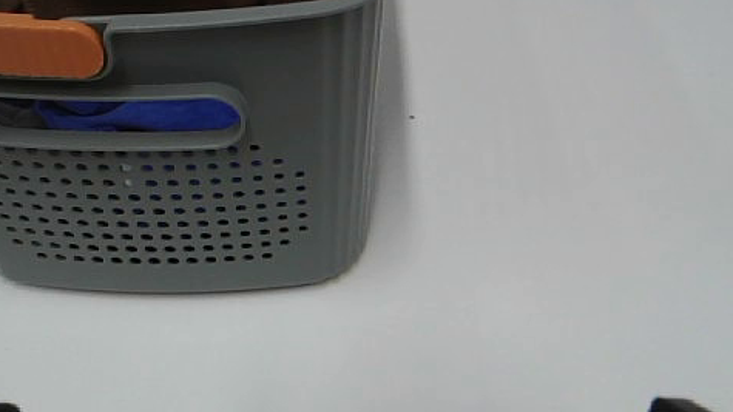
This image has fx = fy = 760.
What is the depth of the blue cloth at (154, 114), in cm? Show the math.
Physical span ~ 9.1 cm
Edge pixels: (39, 114), (238, 114)
Span in pixels = 238 - 39 = 199 px
Depth = focal length * physical span / span in pixels = 760 * 9.1 / 199 = 34.8 cm
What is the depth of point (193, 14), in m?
0.300
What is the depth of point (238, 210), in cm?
38.9
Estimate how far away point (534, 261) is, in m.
0.461
